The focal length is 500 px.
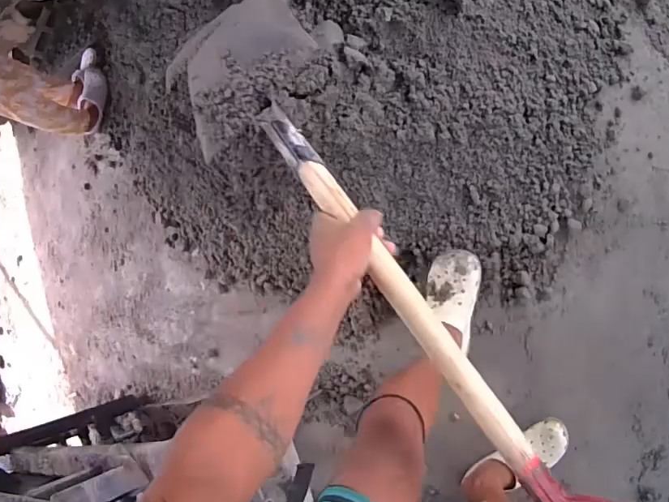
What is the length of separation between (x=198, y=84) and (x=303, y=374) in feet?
1.59

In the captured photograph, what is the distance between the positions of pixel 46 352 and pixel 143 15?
172.6cm

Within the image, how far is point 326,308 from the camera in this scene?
52.7 cm

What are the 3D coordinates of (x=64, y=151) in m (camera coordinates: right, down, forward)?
(-1.120, -0.399, 1.843)

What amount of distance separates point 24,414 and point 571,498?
8.874 ft

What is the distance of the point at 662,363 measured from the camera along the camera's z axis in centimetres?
100.9

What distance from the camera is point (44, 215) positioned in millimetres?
1994

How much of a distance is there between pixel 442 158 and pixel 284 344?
2.163 ft

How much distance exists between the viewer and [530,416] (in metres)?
1.18

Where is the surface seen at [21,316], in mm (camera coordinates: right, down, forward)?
(-1565, 368, 2173)

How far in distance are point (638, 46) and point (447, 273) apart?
720 mm

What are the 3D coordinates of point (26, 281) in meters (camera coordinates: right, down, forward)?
(-1.457, 0.175, 2.073)

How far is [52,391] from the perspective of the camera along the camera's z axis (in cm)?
209.4

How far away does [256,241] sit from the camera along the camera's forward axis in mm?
1314

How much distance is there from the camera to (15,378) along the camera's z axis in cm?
225.5

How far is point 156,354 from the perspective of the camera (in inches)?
66.69

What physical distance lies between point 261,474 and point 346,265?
24.7 centimetres

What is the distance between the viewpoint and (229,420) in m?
0.41
